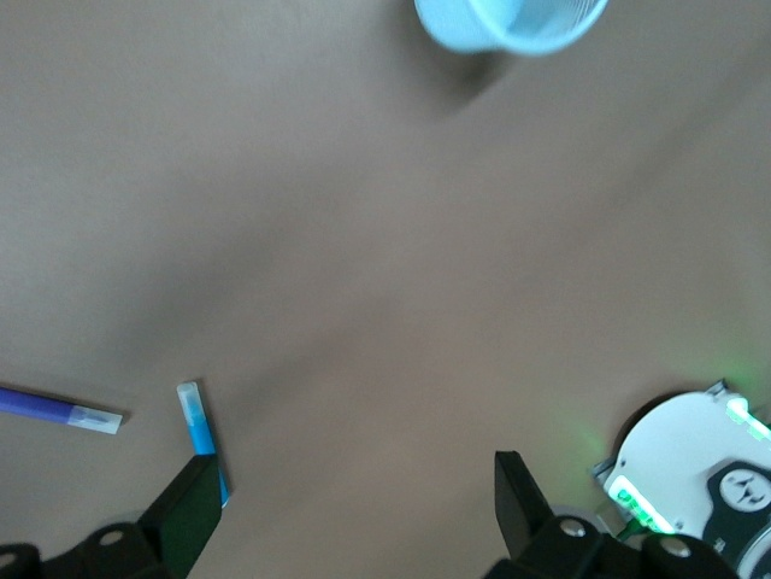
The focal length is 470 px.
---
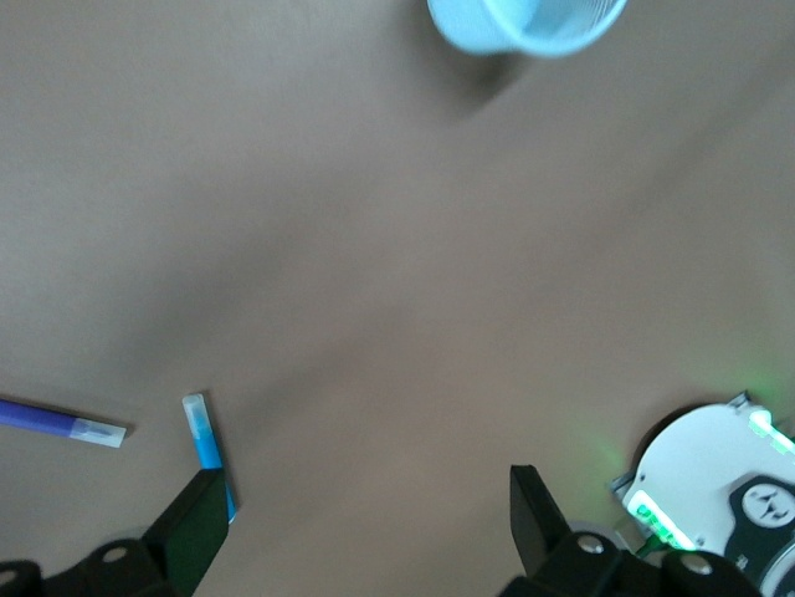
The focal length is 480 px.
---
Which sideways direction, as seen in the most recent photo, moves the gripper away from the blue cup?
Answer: Left
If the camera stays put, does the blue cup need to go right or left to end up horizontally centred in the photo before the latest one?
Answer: Left
